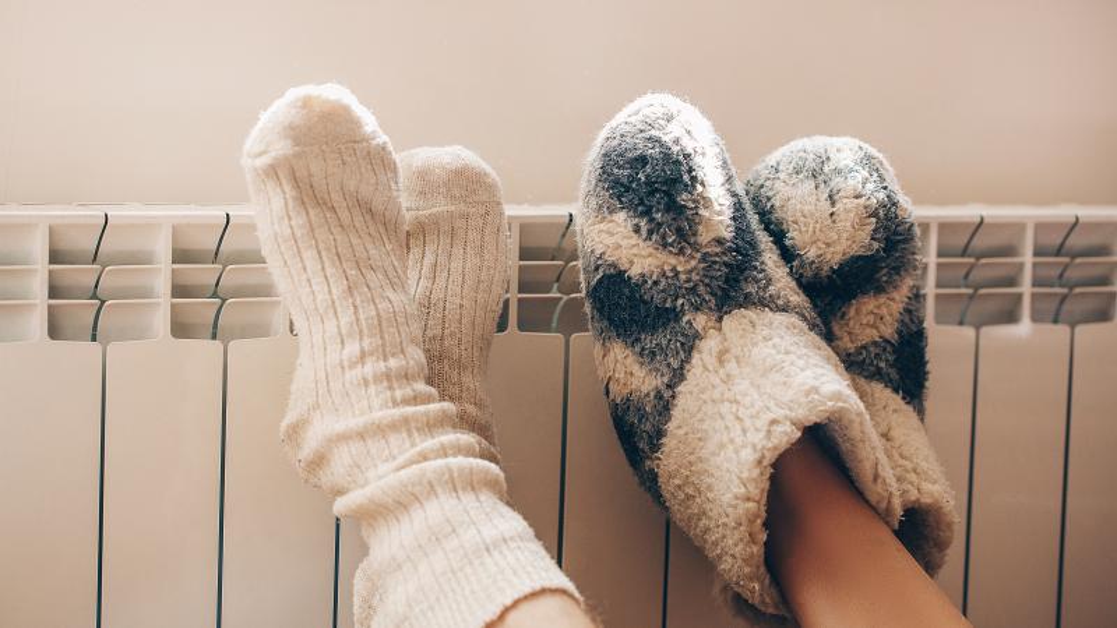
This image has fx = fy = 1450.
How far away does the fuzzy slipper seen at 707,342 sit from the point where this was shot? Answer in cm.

81.0cm

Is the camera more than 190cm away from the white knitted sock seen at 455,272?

nope

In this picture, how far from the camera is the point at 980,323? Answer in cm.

92.4cm

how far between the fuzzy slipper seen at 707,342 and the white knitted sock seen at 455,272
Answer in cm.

15.7cm

